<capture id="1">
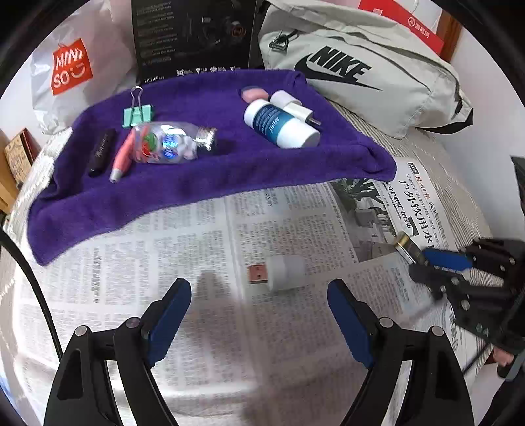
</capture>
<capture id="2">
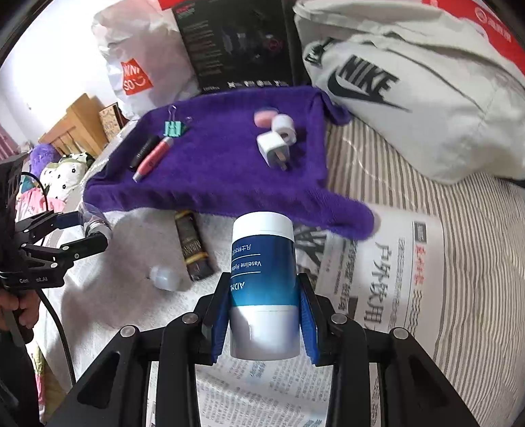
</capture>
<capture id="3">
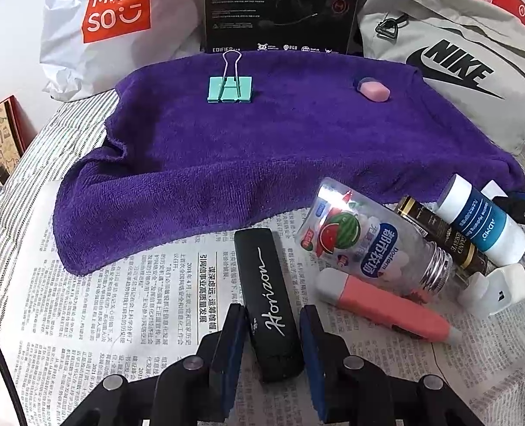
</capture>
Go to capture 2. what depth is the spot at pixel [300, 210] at 17.1 centimeters.
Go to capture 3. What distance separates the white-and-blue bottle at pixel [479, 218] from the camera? 13.3 centimeters.
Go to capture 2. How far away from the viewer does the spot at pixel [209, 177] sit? 23.9 centimeters.
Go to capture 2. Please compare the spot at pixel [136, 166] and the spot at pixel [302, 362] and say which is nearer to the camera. The spot at pixel [302, 362].
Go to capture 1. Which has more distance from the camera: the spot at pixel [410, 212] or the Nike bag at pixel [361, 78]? The Nike bag at pixel [361, 78].
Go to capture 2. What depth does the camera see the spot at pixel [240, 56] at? 30.9 centimeters.
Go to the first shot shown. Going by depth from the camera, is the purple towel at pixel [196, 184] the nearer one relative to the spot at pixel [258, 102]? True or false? True.
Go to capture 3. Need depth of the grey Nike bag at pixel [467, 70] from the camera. 23.6 centimeters.
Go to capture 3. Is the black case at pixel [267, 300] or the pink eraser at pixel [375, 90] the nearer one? The black case.
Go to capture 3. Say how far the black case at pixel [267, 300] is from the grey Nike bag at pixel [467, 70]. 37.6 centimeters.
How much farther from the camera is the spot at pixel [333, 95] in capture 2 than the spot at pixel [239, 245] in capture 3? 12.7 centimeters.
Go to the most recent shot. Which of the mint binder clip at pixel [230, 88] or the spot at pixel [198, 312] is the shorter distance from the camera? The spot at pixel [198, 312].
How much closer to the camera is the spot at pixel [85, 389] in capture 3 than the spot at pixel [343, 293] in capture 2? 5.8 centimeters.
